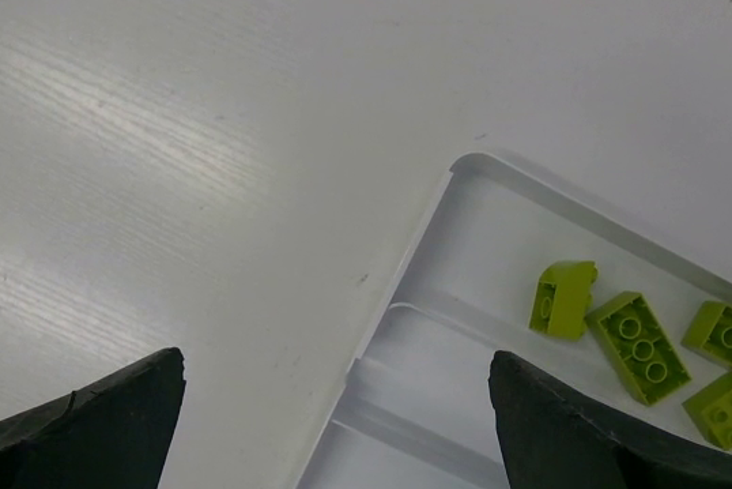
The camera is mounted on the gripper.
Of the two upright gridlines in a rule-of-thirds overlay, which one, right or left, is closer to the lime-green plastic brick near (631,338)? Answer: right
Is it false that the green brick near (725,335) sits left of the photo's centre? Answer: yes
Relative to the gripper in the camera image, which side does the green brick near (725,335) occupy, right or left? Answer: right
